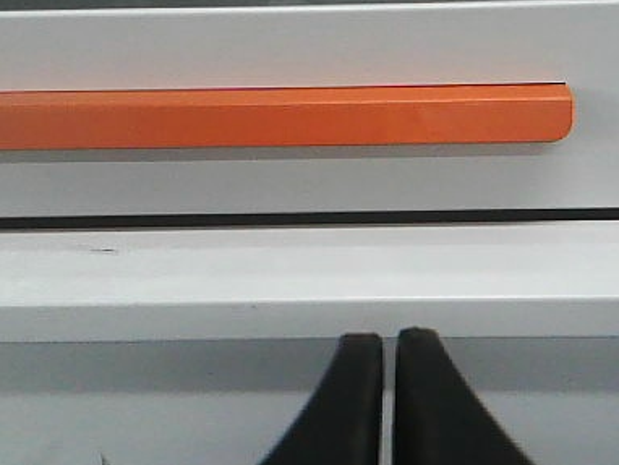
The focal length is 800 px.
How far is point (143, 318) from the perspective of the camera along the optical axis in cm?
37.0

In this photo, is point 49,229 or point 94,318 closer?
point 94,318

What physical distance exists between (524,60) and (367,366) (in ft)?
0.969

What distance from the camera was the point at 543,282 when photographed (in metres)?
0.358

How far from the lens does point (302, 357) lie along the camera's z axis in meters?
0.385

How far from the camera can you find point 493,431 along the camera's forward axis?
85mm

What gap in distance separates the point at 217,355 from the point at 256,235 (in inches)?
2.35

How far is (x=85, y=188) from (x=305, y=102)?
0.122 m

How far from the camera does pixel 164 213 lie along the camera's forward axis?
16.39 inches

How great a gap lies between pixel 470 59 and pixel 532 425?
0.592ft

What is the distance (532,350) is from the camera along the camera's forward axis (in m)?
0.374

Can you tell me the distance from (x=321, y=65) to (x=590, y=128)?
0.133 meters

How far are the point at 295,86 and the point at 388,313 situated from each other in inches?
4.55

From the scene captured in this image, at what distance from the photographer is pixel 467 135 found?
0.363m

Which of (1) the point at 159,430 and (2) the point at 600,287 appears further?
(1) the point at 159,430

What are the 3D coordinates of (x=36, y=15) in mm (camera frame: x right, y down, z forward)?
(-123, -99, 377)

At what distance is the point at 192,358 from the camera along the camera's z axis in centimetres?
39.2

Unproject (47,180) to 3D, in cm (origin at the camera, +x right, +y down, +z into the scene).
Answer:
(-12.6, -2.6, 40.8)

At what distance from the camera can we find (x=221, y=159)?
1.296ft

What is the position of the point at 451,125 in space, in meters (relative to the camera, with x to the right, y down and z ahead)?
(0.065, -0.049, 0.362)

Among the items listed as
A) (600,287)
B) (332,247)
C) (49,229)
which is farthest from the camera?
(49,229)

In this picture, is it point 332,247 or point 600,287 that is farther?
point 332,247

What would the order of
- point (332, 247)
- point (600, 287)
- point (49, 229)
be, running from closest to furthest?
point (600, 287), point (332, 247), point (49, 229)
